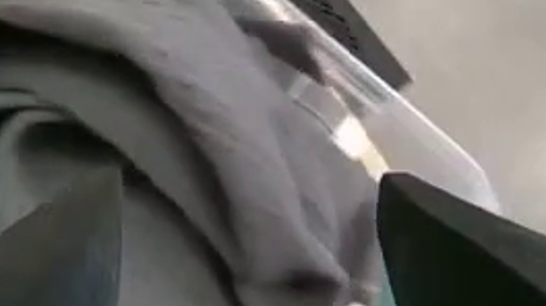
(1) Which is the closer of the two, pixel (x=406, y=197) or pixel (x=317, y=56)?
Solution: Pixel (x=406, y=197).
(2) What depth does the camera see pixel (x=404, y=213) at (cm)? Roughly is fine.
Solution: 10 cm.
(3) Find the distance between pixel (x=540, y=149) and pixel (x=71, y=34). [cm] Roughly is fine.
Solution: 161 cm.
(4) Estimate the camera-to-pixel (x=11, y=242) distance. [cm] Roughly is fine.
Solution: 7 cm.
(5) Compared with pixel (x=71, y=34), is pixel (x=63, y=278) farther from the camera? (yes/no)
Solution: No.
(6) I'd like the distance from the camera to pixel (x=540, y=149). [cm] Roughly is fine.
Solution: 166 cm.
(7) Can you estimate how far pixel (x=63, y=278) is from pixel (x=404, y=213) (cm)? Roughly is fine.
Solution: 5 cm.
